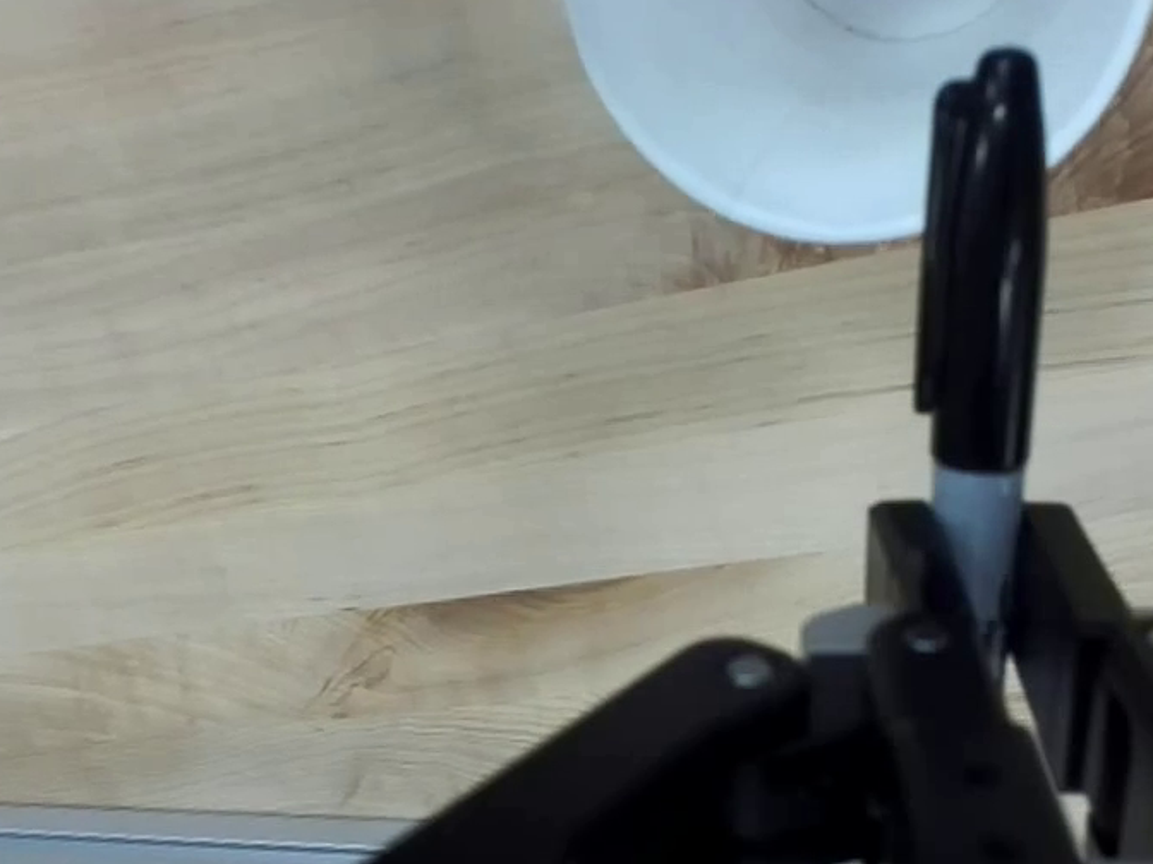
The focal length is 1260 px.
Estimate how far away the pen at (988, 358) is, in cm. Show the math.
Physical span ≈ 1.5 cm
Endpoints: (917, 354), (1037, 361)
Span in pixels = sqrt((1037 - 917)^2 + (361 - 354)^2) = 120 px
Depth = focal length * physical span / span in pixels = 1260 * 1.5 / 120 = 15.8 cm
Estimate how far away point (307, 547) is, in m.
0.399
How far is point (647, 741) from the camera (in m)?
0.109
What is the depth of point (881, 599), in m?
0.153
